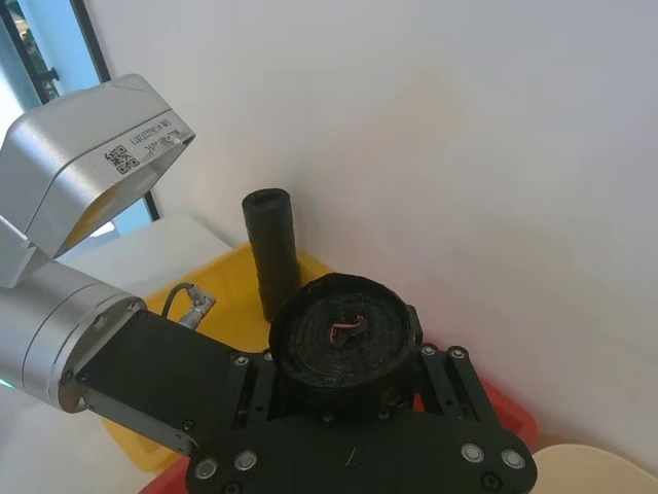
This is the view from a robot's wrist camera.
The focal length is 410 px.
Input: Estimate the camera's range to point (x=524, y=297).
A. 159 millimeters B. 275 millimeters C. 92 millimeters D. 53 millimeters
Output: B
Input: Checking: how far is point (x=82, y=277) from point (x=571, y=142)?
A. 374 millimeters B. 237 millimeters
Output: B
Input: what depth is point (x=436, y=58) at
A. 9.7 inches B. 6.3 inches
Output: A
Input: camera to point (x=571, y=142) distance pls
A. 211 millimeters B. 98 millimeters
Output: A
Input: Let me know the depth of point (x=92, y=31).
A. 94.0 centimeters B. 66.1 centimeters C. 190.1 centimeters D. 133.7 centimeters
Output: B
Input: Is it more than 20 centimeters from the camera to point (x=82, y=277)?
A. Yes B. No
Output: B
